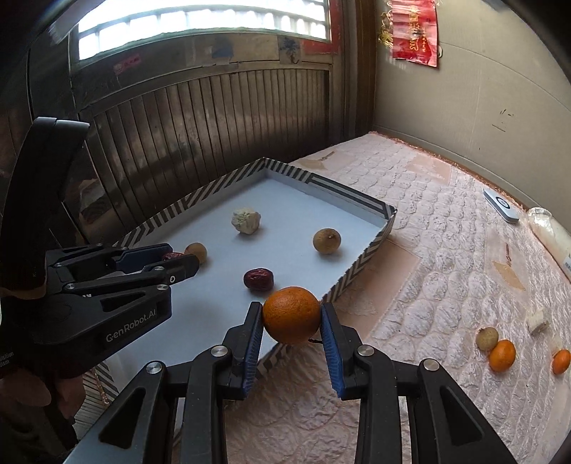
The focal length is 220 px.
**Question:** How far is the quilted pink mattress located at 421,250 from me, looking through this camera, in centimetres?
**Answer:** approximately 22.6 cm

**Question:** I need to know if the surface at 437,341 is closer than 9 cm to the camera.
**Answer:** no

**Question:** Please determine how far apart the surface at 271,324 and the quilted pink mattress located at 421,250 are. Give it in centimetres.
**Answer:** approximately 21.1 cm

**Question:** Is the black-and-white striped wall located at 351,272 more in the foreground than the surface at 132,134?
**Answer:** yes

